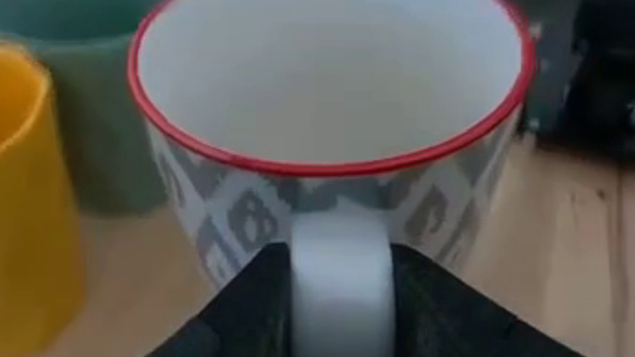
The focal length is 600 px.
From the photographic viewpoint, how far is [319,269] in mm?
95

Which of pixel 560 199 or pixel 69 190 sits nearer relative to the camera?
pixel 69 190

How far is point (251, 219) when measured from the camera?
0.111 m

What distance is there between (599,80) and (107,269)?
445 millimetres

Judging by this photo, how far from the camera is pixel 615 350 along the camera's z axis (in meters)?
0.409

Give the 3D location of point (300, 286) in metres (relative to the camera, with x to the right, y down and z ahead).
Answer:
(-0.003, 0.017, 0.094)

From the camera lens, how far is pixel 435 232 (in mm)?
120

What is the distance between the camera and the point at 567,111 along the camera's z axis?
1.836 ft

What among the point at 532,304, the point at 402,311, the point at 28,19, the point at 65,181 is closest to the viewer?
the point at 402,311

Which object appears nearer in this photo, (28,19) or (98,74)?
(98,74)

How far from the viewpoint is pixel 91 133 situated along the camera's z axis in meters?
0.247

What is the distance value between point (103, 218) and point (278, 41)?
16.9 cm

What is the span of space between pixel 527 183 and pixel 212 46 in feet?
1.442

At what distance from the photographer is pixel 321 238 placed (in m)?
0.099

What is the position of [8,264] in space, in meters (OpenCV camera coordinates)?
(-0.106, 0.029, 0.199)

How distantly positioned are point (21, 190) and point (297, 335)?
136mm

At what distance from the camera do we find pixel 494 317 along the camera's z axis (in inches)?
3.04

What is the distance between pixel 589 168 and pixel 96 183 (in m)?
0.443

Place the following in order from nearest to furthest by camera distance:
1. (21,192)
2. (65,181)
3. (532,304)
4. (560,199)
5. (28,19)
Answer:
(21,192) < (65,181) < (28,19) < (532,304) < (560,199)

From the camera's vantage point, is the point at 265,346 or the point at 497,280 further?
the point at 497,280

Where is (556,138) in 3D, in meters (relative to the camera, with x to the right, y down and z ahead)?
(0.217, -0.036, 0.552)

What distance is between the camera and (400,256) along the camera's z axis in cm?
9.9

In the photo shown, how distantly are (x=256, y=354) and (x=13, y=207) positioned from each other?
0.154 m
